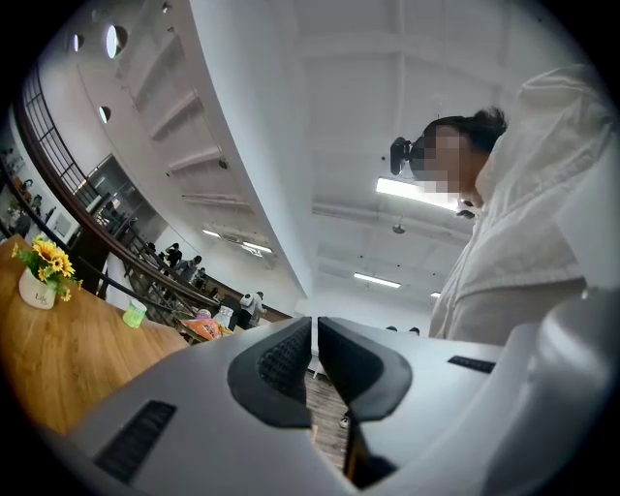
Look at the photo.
I'd like to know the distance between the surface at (434, 300) and the surface at (245, 286). -> About 6.80 m.
I want to know how far the surface at (342, 279) is from the surface at (423, 288). -> About 2.75 m.
How much farther off is the surface at (245, 286) than the surface at (306, 267)? -> About 1.40 m.
What distance is the surface at (423, 288) from the camera at? -> About 3.93 m.
Give the depth of the surface at (434, 300) relative to the camera. -> About 3.91 m.
